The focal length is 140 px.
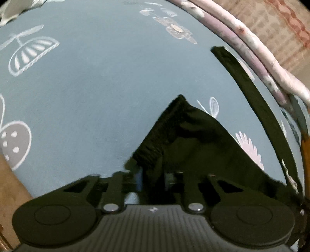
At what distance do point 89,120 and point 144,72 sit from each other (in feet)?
0.420

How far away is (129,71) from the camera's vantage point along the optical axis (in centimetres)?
21.9

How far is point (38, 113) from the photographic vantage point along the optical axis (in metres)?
0.131

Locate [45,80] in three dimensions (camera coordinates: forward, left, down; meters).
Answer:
(0.149, 0.149, -0.068)

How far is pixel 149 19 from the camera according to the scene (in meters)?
0.366

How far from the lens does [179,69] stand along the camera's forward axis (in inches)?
11.17

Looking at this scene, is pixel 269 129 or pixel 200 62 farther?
pixel 269 129

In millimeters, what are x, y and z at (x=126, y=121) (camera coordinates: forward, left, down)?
(178, 33, -10)

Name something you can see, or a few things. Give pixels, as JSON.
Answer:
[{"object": "wooden floor", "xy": [11, 190]}]

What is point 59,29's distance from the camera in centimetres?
19.8

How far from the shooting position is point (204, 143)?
194mm

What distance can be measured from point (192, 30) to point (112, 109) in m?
0.557

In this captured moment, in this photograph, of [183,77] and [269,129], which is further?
[269,129]

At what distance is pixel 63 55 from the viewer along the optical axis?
178mm

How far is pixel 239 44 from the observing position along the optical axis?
71.5cm

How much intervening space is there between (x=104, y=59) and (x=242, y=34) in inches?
38.76

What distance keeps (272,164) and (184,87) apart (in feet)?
1.219

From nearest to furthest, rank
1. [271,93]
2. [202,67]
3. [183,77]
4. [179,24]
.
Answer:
[183,77] < [202,67] < [179,24] < [271,93]
